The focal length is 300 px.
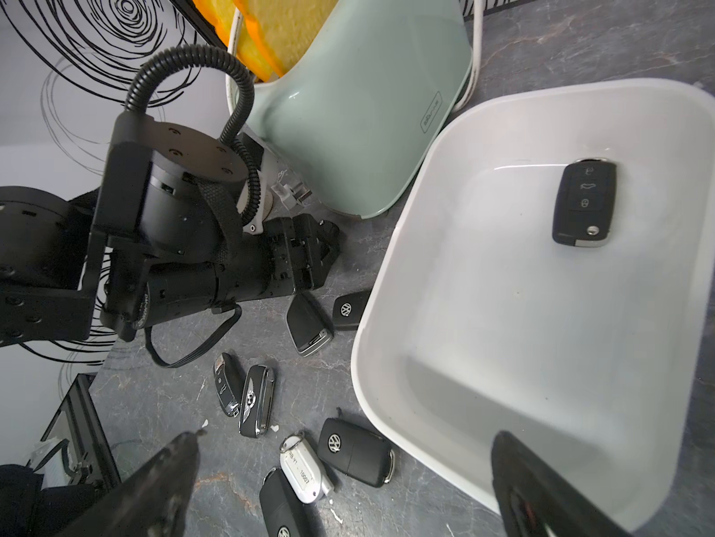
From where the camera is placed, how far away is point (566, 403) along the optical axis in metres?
0.20

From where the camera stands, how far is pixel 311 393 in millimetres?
301

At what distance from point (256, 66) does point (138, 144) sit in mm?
127

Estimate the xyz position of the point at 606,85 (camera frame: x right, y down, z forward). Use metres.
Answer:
(0.159, -0.109, 0.198)

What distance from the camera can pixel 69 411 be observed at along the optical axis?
21.37 inches

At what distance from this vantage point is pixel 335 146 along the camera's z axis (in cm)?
26.3

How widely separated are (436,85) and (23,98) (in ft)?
2.18

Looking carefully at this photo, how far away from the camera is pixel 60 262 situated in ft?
0.53

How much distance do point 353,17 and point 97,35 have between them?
606 millimetres

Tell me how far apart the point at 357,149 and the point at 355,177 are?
0.03 metres

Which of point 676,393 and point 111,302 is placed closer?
point 676,393

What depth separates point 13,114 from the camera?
1.529 ft

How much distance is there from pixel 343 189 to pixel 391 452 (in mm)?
225

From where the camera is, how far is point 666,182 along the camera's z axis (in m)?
0.21

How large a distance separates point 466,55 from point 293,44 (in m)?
0.19

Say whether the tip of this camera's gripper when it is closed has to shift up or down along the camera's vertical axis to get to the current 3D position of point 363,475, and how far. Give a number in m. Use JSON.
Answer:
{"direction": "down", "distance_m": 0.097}

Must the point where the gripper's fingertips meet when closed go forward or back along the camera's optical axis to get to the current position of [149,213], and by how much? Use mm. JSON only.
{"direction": "forward", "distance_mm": 68}

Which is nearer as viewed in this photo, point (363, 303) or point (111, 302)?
point (111, 302)

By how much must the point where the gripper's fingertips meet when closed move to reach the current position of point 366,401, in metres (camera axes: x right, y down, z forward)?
(0.009, 0.032, 0.105)

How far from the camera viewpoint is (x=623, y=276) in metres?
0.21

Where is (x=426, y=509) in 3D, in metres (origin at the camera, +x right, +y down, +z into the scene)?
(0.048, 0.159, 0.216)

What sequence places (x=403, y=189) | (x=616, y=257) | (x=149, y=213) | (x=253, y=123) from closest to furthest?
(x=149, y=213) → (x=616, y=257) → (x=253, y=123) → (x=403, y=189)

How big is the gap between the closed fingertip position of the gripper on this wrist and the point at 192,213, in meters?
0.14

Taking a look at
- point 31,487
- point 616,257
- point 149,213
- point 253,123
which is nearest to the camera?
point 149,213

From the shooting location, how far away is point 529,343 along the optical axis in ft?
0.72

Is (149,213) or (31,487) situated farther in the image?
(31,487)

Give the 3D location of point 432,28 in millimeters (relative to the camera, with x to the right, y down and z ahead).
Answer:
(66, -197, 267)
